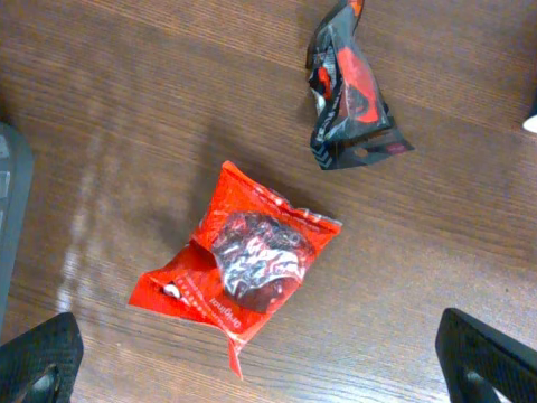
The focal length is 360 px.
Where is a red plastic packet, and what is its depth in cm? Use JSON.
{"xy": [232, 278], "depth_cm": 28.4}
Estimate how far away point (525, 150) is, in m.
0.30
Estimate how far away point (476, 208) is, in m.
0.30
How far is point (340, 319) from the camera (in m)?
0.32
